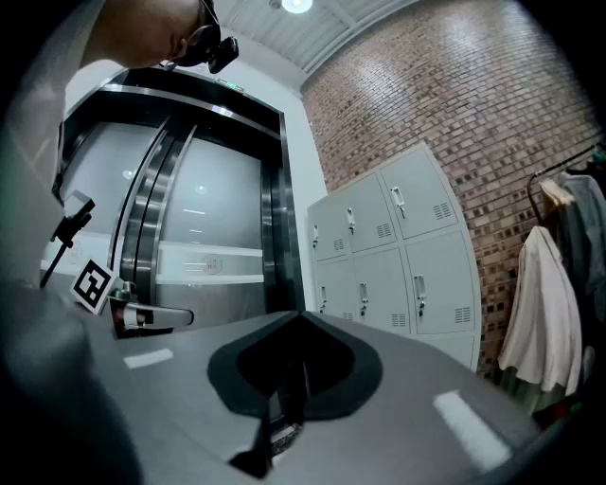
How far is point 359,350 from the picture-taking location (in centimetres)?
5.3

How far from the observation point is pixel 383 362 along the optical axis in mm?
44

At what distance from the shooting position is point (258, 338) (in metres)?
0.063

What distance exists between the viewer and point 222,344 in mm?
54

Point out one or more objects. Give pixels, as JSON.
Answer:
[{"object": "lockers", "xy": [396, 257]}]

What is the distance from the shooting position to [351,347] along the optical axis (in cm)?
5.7

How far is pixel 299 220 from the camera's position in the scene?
1002 millimetres

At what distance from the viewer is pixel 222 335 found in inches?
2.42
